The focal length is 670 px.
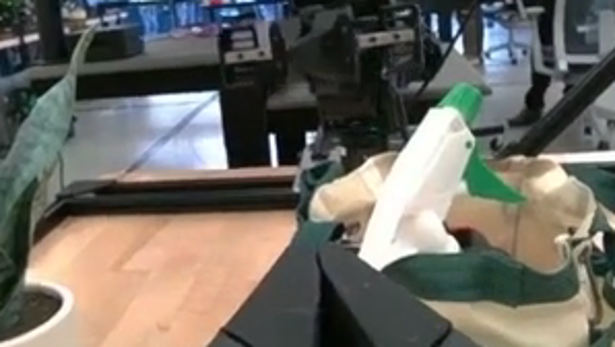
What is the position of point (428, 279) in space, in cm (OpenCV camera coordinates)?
(4.7, 4.2, 27.3)

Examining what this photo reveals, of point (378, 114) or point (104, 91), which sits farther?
point (104, 91)

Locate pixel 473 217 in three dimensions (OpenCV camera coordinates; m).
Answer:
(0.080, 0.021, 0.337)

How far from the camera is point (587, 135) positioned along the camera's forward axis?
3994 mm

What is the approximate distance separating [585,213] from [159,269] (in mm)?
407

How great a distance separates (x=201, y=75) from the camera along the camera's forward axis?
1097 millimetres

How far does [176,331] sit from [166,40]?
3.070 ft

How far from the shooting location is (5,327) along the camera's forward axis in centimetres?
39.0

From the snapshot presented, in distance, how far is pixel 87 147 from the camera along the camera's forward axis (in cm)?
377.5

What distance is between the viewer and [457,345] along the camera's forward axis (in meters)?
0.073

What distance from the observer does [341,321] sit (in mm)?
84

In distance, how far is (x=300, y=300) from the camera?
84 millimetres

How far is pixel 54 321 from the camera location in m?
0.390

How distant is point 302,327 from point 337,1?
0.549 meters

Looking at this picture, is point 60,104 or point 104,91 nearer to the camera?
point 60,104

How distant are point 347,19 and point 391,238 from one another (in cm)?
33.5

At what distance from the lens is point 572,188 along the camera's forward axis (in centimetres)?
35.5

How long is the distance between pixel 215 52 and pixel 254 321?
1055mm

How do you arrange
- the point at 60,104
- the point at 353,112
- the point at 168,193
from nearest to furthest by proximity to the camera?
the point at 60,104 → the point at 353,112 → the point at 168,193

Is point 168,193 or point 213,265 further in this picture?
point 168,193

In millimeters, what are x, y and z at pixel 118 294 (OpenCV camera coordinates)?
(-169, 108, 588)

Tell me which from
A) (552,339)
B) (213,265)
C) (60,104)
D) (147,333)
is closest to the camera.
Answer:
(552,339)

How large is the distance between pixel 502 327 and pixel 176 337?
30.4 cm
